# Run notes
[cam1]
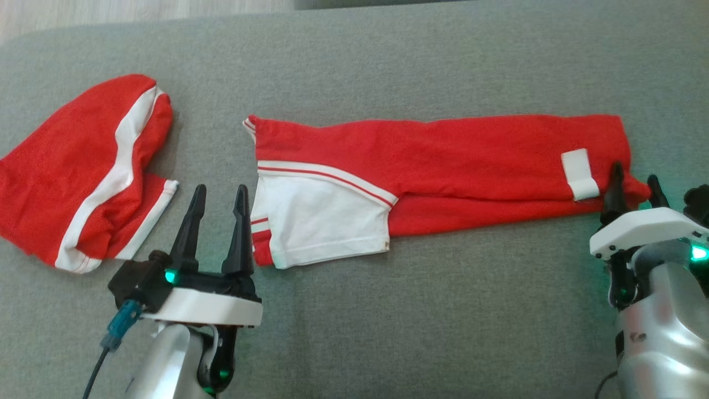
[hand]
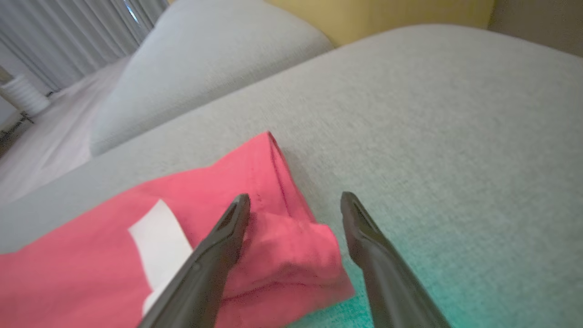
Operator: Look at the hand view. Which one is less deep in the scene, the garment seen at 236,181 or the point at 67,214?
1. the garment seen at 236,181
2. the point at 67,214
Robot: 1. the garment seen at 236,181
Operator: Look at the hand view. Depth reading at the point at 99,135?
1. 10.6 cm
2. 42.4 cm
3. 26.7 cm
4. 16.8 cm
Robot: 2. 42.4 cm
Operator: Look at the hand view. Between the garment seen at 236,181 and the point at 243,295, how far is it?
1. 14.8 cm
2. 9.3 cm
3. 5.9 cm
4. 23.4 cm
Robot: 3. 5.9 cm
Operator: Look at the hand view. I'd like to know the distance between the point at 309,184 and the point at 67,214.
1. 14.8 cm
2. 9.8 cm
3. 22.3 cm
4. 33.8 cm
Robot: 3. 22.3 cm
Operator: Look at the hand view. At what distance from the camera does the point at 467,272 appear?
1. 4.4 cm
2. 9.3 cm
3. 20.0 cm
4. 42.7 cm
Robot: 2. 9.3 cm
